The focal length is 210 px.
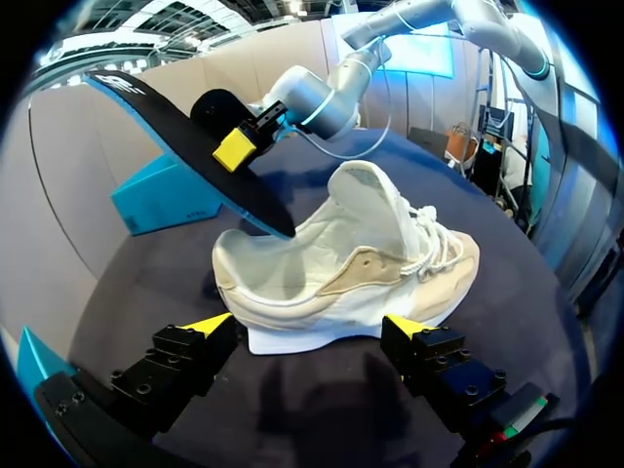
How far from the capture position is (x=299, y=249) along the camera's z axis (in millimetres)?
199

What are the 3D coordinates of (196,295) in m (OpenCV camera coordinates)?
(-0.163, 0.081, 0.256)

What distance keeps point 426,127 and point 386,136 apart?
1531 mm

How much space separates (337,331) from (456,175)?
538mm

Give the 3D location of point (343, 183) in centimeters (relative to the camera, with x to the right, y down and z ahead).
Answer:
(2.5, -4.1, 14.7)

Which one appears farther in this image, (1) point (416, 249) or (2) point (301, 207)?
(2) point (301, 207)

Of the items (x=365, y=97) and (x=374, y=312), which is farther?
(x=365, y=97)

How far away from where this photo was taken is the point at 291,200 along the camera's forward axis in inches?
16.58

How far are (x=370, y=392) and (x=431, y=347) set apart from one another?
13.0 cm

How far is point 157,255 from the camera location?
34.1 cm

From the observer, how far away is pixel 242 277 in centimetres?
14.8

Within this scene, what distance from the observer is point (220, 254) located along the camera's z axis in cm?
13.7

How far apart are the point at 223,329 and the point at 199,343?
0.81 inches

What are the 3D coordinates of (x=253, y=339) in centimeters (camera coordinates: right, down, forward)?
(-5.5, 9.7, 17.6)

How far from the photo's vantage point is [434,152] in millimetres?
1217

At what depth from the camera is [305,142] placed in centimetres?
78.7

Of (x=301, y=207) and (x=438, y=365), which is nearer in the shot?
(x=438, y=365)

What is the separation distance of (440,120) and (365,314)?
2.317m

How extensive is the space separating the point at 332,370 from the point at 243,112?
0.298m

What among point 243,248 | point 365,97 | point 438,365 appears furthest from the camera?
point 365,97

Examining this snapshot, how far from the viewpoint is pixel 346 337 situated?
19.3cm

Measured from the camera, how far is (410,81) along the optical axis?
4.767 ft

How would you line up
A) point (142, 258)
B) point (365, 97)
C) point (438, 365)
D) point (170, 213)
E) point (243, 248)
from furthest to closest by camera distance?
1. point (365, 97)
2. point (170, 213)
3. point (142, 258)
4. point (243, 248)
5. point (438, 365)
